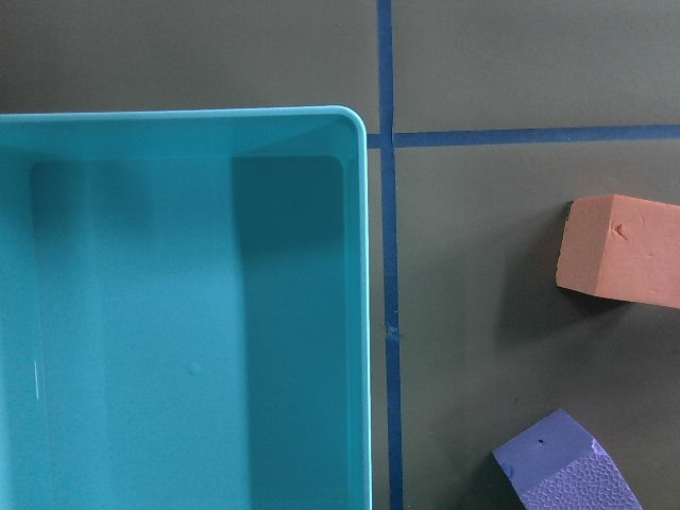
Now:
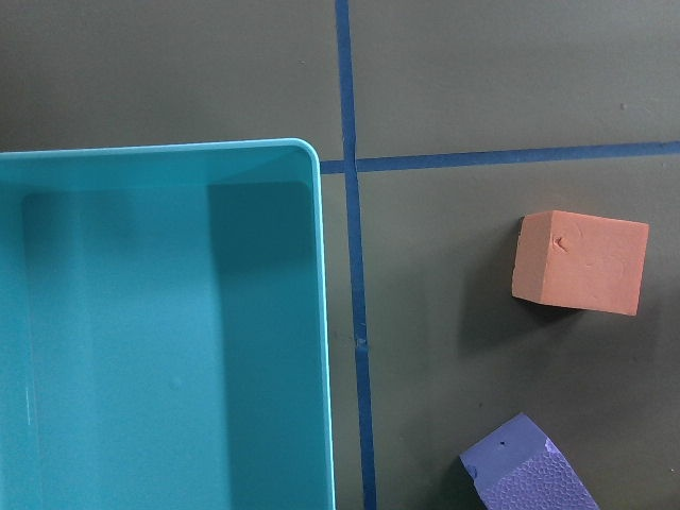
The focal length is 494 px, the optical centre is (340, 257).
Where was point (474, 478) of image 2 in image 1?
[510, 477]
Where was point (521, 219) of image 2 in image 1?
[569, 203]
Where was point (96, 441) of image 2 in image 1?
[107, 427]
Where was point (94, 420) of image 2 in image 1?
[105, 405]
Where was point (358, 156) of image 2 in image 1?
[396, 130]
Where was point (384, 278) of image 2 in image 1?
[419, 263]
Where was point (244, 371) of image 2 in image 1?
[267, 358]
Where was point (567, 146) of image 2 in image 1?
[623, 124]
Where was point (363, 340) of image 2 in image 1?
[395, 328]
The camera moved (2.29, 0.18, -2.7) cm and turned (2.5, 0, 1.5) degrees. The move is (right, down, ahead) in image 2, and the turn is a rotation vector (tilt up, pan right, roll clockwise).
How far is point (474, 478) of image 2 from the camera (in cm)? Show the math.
In image 1: (510, 477)
Lens distortion: small
Corrected for the turn = (510, 477) rotated by (-2.5, 0, -1.5) degrees = (520, 499)
Shift in x = 520 - 474 = 46 px
Pixels from centre = 520 - 340 = 180 px
Depth = (focal length · move right - pixels from centre · move ahead) / shift = (494 · 2.29 - 180 · (-2.7)) / 46 = (1131.26 - (-486)) / 46 = 1617.26 / 46 = 35.2 cm
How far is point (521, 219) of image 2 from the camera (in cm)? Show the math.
In image 1: (569, 203)
Lens distortion: small
Corrected for the turn = (569, 203) rotated by (-2.5, 0, -1.5) degrees = (567, 219)
Shift in x = 567 - 521 = 46 px
Pixels from centre = 567 - 340 = 227 px
Depth = (focal length · move right - pixels from centre · move ahead) / shift = (494 · 2.29 - 227 · (-2.7)) / 46 = (1131.26 - (-612.9)) / 46 = 1744.16 / 46 = 37.9 cm
